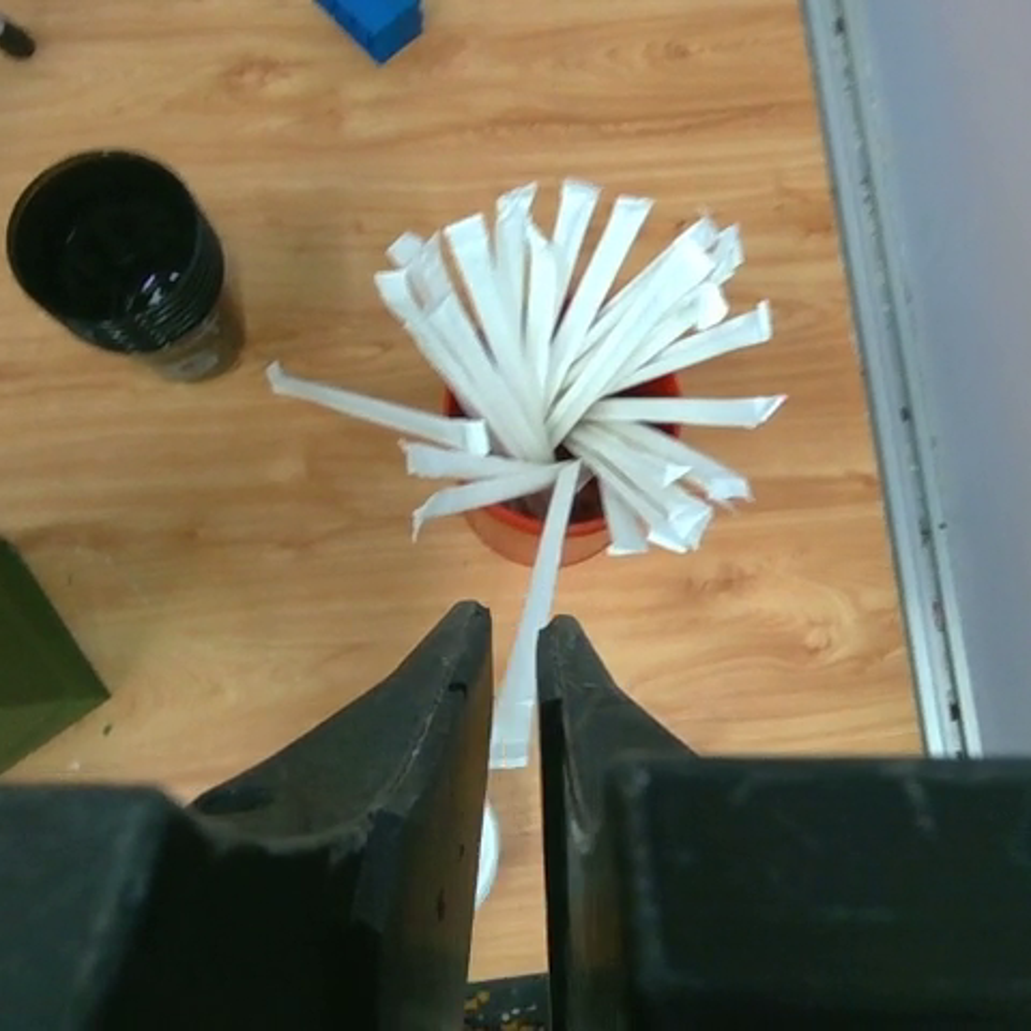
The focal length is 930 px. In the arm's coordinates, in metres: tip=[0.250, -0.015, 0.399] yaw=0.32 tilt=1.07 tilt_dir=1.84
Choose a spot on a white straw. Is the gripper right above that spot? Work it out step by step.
White straw: at (460, 434)
Where the gripper would land: (494, 668)
Gap right in the image ≈ -0.015 m
Gap up in the image ≈ 0.089 m
Image right, in the arm's axes = (cos(yaw), sin(yaw)) = (cos(0.32), sin(0.32)) = (0.949, 0.315)
Image up, in the arm's axes = (-sin(yaw), cos(yaw)) = (-0.315, 0.949)
Move = gap right * image right + gap up * image up = -0.015 * (0.949, 0.315) + 0.089 * (-0.315, 0.949) = (-0.042, 0.080) m
Target = tip + move = (0.250, -0.015) + (-0.042, 0.080) = (0.208, 0.065) m
Length of the move = sqrt((-0.042)^2 + 0.080^2) = 0.090 m
Lined up (within 0.02 m)? 0.090 >= 0.02, so no
